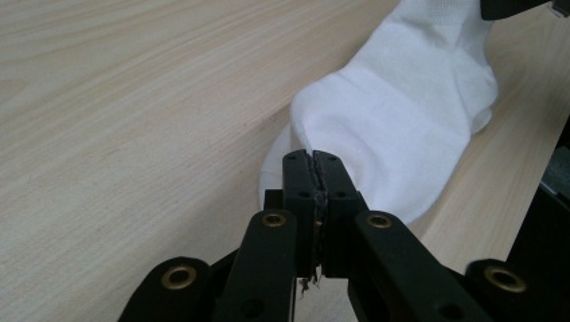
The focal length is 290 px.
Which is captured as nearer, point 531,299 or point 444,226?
point 531,299

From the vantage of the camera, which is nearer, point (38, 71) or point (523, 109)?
point (38, 71)

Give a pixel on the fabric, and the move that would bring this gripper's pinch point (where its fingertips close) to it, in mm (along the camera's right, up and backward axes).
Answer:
[375,126], offset (39, 26, -44)

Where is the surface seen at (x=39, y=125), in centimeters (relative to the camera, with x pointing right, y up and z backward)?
(-11.6, 1.7, -13.6)

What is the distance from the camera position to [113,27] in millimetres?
174

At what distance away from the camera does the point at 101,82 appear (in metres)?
0.155

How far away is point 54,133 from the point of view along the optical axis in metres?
0.136

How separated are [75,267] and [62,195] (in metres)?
0.032

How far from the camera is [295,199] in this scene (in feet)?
0.248

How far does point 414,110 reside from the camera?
17.5 centimetres

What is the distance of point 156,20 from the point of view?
0.184 meters

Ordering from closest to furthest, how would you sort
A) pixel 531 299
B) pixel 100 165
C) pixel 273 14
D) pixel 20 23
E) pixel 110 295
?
pixel 531 299
pixel 110 295
pixel 100 165
pixel 20 23
pixel 273 14

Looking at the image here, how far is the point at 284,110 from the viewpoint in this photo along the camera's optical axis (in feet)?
0.572

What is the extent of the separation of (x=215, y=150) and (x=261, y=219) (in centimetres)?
9.1

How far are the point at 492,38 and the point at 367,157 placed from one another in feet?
0.784

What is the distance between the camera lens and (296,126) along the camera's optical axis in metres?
0.126

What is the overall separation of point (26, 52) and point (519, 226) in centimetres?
29.5

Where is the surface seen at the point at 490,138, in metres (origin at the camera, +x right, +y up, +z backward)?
(0.146, 0.016, -0.206)
